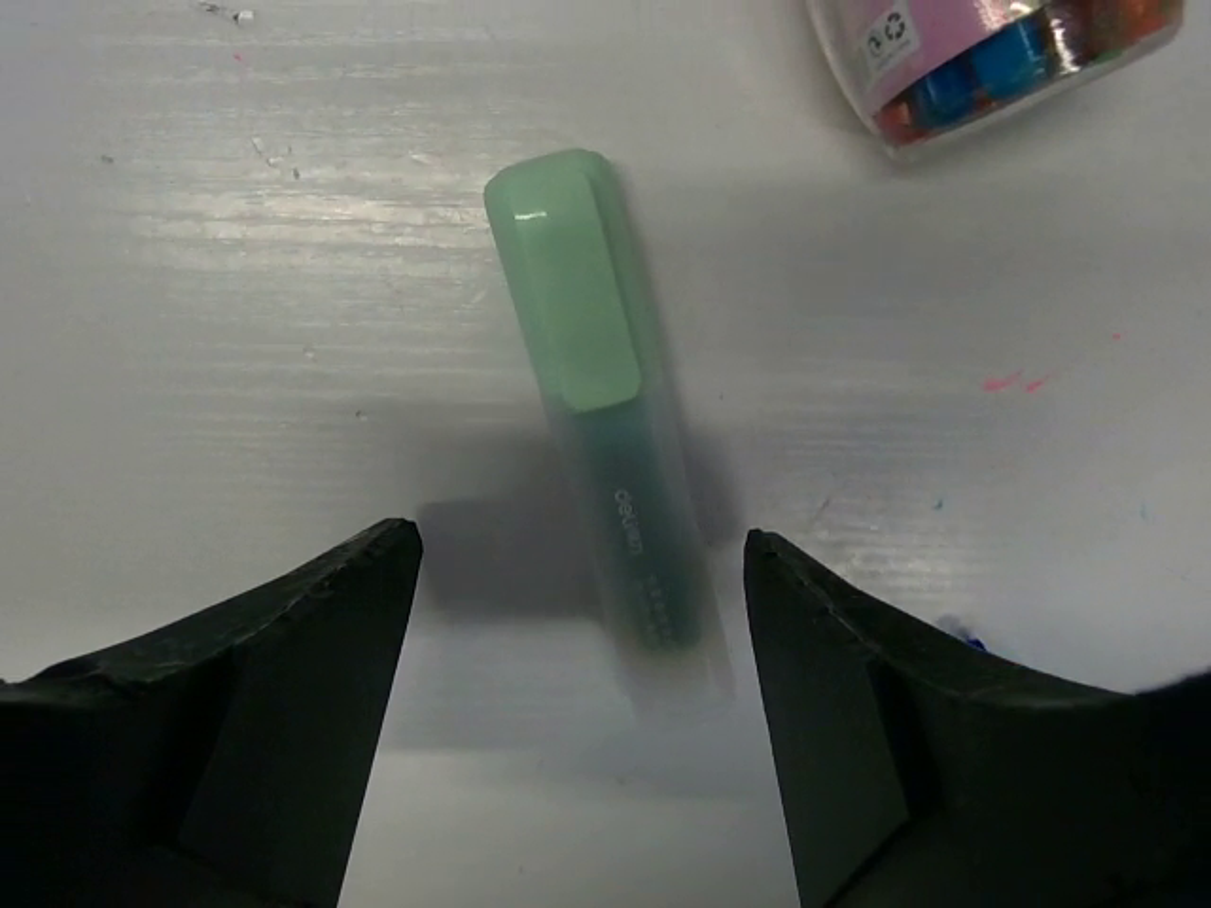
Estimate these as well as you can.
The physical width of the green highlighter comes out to 2.4 centimetres.
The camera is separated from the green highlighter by 13.1 centimetres.
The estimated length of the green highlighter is 10.1 centimetres.
